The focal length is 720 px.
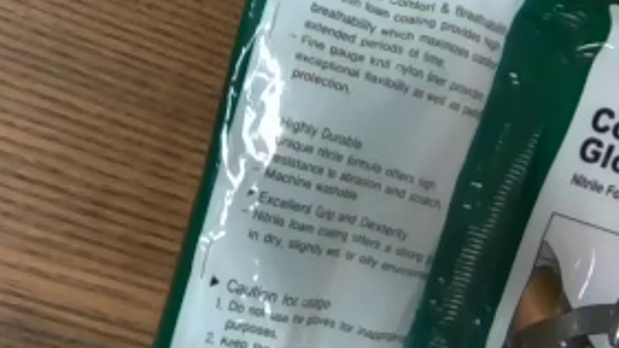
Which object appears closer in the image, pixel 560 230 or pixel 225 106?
pixel 225 106

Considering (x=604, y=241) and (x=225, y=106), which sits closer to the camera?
(x=225, y=106)

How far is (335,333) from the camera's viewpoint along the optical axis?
0.497 ft

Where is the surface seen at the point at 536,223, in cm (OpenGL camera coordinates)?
(4.9, -1.1, -16.2)

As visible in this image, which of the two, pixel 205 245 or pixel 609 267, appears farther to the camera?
pixel 609 267

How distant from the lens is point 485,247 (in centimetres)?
16.0

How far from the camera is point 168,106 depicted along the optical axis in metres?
0.15

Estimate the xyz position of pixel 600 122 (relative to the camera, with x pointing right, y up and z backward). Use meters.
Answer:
(0.063, 0.011, -0.161)

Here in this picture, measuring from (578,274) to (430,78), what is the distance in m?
0.06

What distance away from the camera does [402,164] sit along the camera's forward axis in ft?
0.49

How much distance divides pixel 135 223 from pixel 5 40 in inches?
1.80

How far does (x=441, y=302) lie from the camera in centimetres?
15.9

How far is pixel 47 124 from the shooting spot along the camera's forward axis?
142mm

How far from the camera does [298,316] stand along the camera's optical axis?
0.485 ft

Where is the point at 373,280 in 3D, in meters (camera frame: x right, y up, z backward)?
(0.013, -0.022, -0.152)

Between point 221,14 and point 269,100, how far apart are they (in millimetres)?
24

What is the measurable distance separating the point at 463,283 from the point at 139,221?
71 millimetres

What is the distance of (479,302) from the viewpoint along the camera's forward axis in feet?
0.53

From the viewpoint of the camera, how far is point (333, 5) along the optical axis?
143 mm

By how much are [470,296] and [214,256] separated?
0.06 metres
